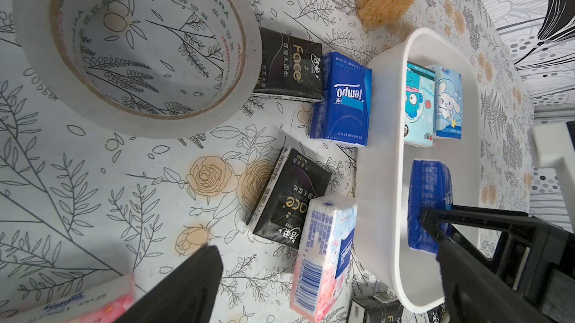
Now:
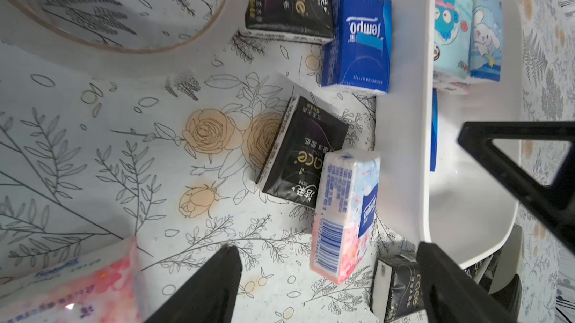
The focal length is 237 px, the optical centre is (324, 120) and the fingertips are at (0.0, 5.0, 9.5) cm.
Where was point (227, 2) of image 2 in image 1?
[242, 78]
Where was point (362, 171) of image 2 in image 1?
[341, 217]
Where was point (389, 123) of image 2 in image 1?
[367, 174]
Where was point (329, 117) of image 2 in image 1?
[315, 167]
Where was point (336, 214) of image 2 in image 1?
[316, 255]
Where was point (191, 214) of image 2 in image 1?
[186, 252]
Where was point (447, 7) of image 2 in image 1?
[413, 92]
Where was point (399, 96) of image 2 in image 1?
[376, 151]
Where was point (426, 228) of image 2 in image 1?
[395, 271]
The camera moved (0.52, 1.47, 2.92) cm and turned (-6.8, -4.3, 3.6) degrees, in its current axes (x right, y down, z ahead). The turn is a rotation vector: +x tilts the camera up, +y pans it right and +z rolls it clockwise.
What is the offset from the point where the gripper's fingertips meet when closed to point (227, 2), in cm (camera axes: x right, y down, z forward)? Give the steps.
Match in image 1: (242, 78)
Lens distortion: small
Corrected for the turn = (242, 78) rotated by (6.8, 4.3, -3.6) degrees = (256, 54)
Disparity in y = 54 − 2 = 52 px
Pixels from centre = 54 − 120 = -66 px
Depth = (focal length × move down − pixels from centre × move ahead) ÷ disparity = (237 × 1.47 − (-66) × 2.92) ÷ 52 = (348.39 − (-192.72)) ÷ 52 = 541.11 ÷ 52 = 10.4 cm
Right of the camera ≈ -4.3 cm
Down from the camera ≈ -4.9 cm
From the fingertips = (right, down, depth) − fingertips = (-4.3, -4.9, 10.4) − (0.0, 5.0, 9.5) = (-4.3, -9.9, 0.9) cm
Between the fingers? no
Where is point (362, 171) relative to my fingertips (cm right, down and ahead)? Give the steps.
Match in image 1: (341, 217)
Lens distortion: small, but non-square pixels can throw off triangulation
Depth ≈ 15.0 cm
Right of the camera ≈ 2.4 cm
Down from the camera ≈ 3.0 cm
From the fingertips = (right, down, depth) − fingertips = (2.4, 3.0, 15.0) − (0.0, 5.0, 9.5) = (2.4, -2.0, 5.5) cm
Between the fingers? no
